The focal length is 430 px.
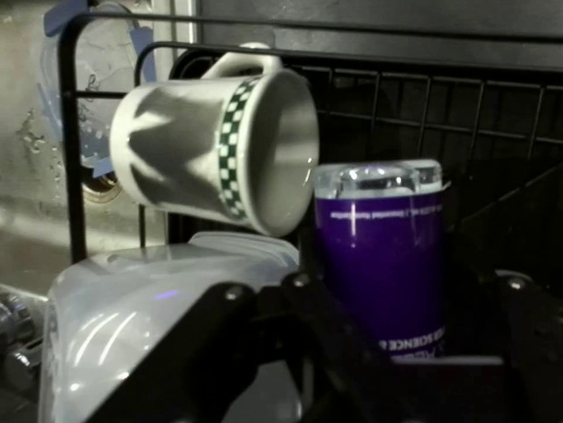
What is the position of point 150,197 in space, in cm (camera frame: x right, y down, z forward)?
(-7.0, -0.8, 23.6)

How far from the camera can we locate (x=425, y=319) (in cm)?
14.7

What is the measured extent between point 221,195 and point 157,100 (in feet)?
0.205

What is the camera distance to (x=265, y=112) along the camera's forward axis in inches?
9.04

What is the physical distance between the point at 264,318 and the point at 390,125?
176mm

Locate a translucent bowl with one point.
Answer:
(164, 281)

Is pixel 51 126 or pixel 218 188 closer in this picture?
pixel 218 188

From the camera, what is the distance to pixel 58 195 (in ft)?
2.116

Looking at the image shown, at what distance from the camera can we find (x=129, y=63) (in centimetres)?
52.0

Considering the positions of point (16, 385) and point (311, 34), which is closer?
point (311, 34)

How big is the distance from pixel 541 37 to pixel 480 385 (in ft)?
0.745

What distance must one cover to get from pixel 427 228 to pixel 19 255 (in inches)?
24.75

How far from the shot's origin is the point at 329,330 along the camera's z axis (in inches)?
3.73

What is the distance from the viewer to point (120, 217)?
0.610m

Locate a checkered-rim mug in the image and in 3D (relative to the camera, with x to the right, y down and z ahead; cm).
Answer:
(181, 147), at (-4.8, -3.1, 21.0)

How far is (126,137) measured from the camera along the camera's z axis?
22.7 centimetres

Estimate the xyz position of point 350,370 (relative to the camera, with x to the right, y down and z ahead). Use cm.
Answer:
(1.3, 3.1, 8.2)

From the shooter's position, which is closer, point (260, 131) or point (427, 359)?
point (427, 359)

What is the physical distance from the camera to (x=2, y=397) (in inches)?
22.12
